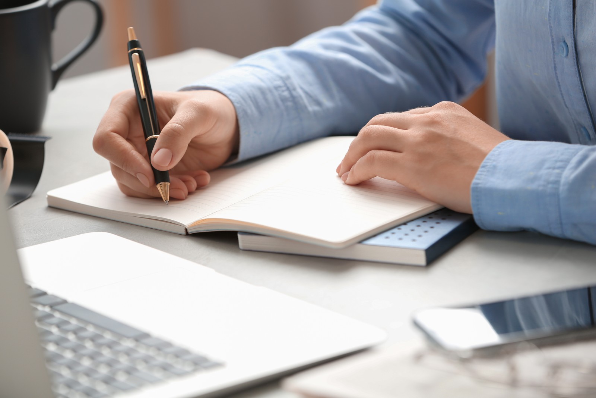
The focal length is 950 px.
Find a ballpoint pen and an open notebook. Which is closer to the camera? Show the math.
Ballpoint pen: pixel (146, 107), depth ≈ 74.1 cm
Open notebook: pixel (265, 199), depth ≈ 66.0 cm
Comparison: 66.0 < 74.1
Closer to the camera: open notebook
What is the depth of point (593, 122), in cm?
71.7
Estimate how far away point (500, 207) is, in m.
0.611
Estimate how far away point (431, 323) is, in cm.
48.8
